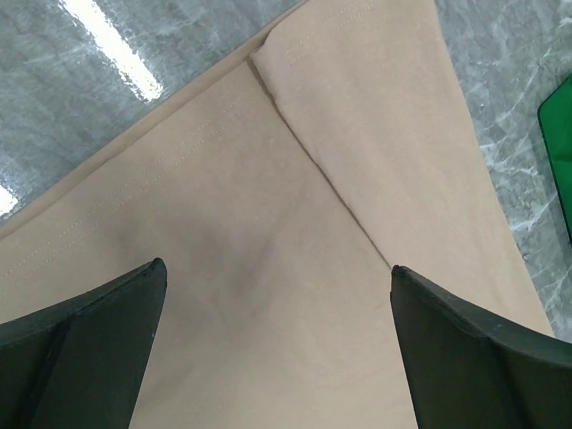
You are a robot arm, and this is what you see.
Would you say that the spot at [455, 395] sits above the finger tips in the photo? No.
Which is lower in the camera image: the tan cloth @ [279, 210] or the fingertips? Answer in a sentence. The fingertips are lower in the camera image.
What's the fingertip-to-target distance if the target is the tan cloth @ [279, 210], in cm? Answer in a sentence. The tan cloth is located 10.7 centimetres from the end effector's fingertips.
